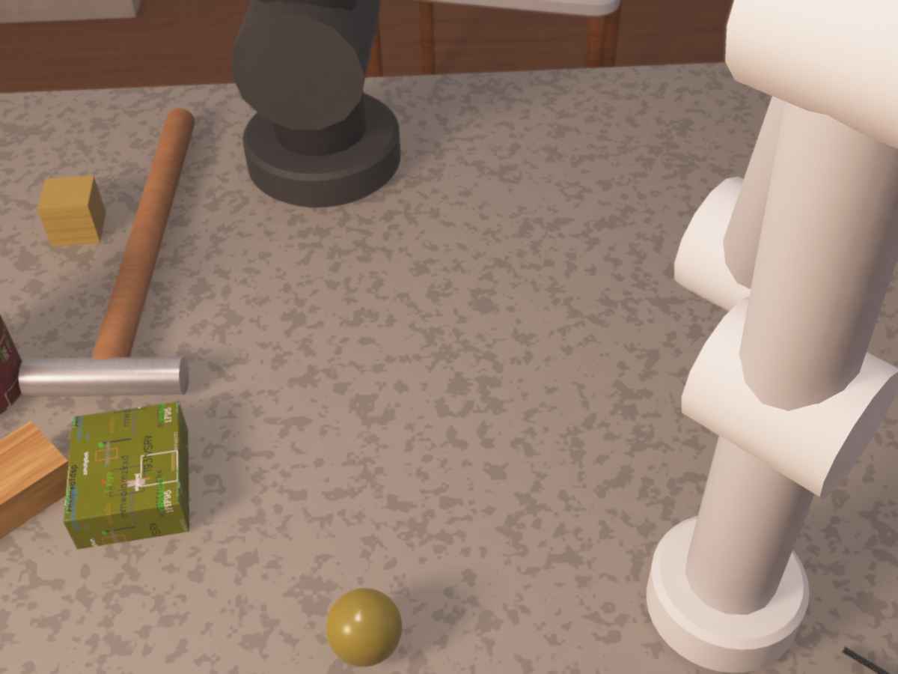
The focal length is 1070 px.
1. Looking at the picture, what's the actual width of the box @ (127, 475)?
around 73 mm
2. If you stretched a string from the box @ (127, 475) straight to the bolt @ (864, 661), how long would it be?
around 446 mm
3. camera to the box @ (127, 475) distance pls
around 661 mm
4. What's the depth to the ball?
around 577 mm
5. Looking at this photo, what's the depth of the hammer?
around 781 mm
